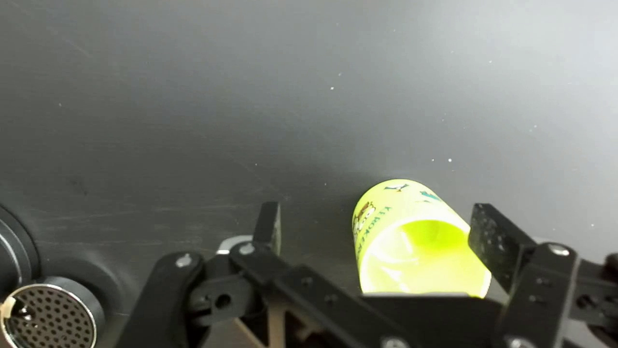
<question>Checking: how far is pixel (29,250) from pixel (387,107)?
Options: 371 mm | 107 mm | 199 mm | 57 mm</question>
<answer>371 mm</answer>
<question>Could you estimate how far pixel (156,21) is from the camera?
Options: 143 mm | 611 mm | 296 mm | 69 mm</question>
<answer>296 mm</answer>
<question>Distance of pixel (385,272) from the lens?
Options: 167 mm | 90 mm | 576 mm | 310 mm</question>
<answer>310 mm</answer>
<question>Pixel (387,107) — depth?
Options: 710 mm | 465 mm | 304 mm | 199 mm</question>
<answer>304 mm</answer>
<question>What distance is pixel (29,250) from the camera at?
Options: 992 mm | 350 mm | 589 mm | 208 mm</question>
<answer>350 mm</answer>
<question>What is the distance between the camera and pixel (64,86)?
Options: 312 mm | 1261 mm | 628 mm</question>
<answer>312 mm</answer>
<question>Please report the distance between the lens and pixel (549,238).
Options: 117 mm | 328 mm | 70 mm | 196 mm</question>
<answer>328 mm</answer>
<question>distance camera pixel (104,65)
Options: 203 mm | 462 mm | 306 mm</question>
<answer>306 mm</answer>
